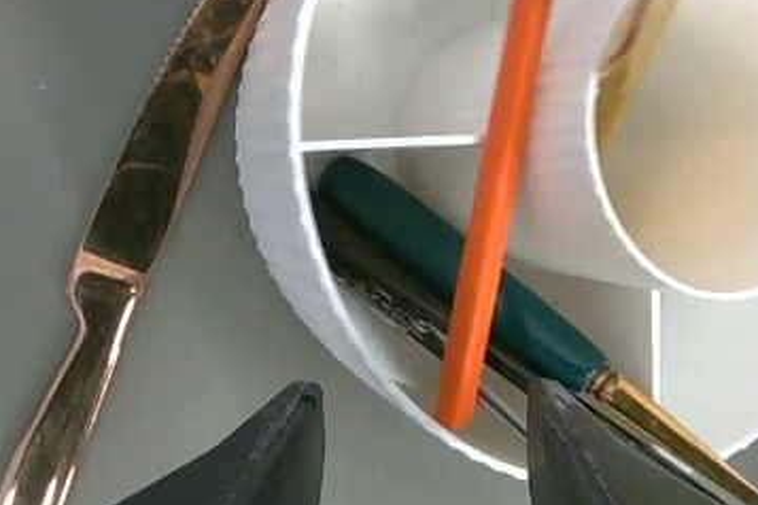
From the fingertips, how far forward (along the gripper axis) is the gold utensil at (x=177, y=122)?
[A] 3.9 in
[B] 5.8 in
[A] 3.9 in
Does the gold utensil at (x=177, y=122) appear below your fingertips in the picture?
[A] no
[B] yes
[A] no
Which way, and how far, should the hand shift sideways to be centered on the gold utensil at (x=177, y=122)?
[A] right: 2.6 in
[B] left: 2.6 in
[B] left: 2.6 in
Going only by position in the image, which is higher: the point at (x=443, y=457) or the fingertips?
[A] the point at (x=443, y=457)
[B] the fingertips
[B] the fingertips
